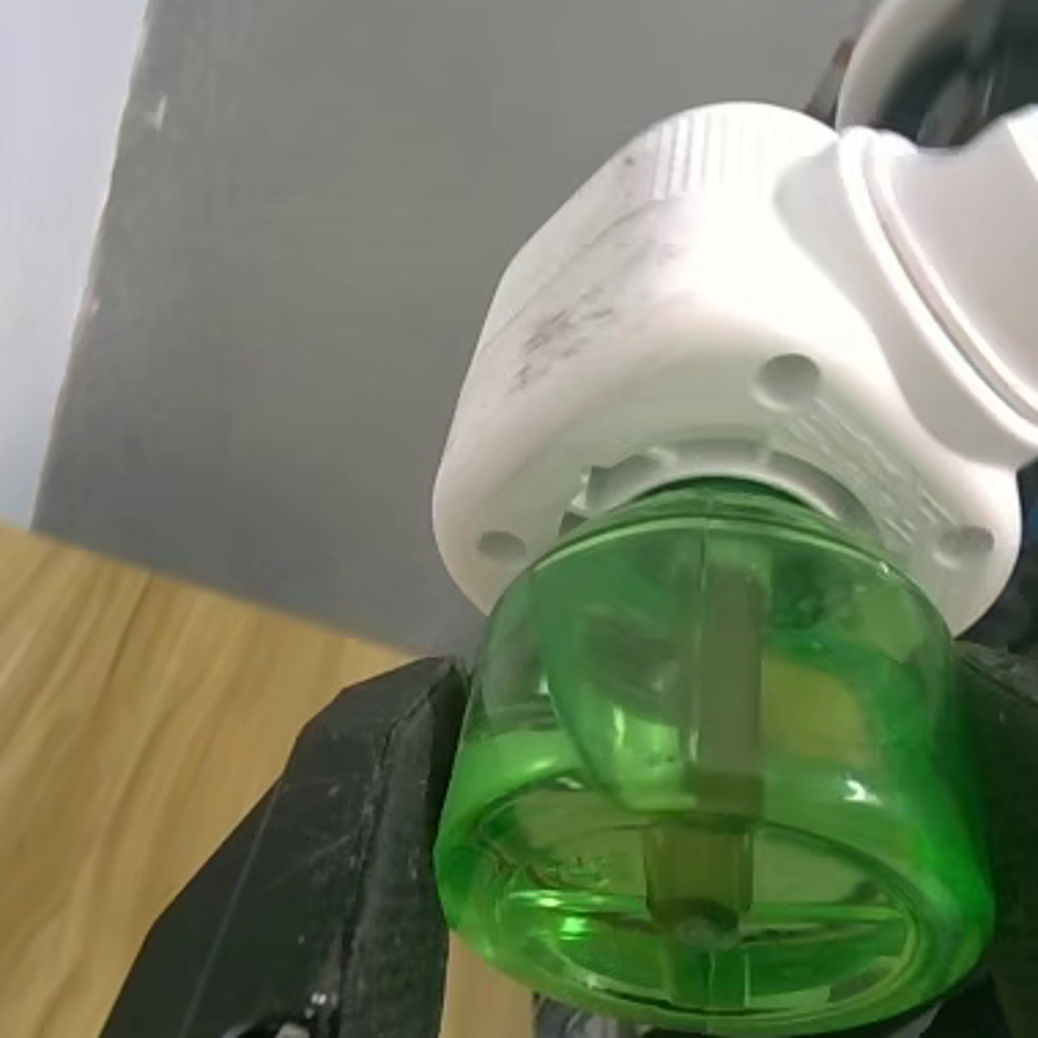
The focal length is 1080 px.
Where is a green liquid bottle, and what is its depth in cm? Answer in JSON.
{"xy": [707, 833], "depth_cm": 7.6}
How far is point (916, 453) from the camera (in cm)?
9.6
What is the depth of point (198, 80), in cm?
62.3
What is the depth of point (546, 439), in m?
0.096
